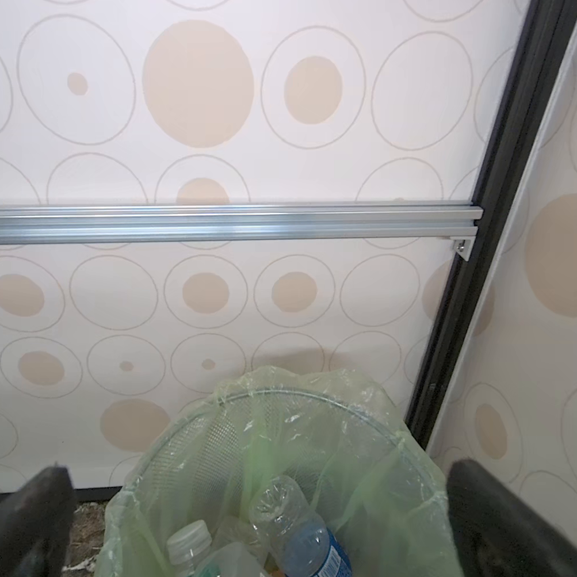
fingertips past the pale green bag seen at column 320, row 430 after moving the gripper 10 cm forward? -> No
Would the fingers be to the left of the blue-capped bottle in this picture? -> Yes
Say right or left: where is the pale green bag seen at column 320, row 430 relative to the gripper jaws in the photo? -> Right
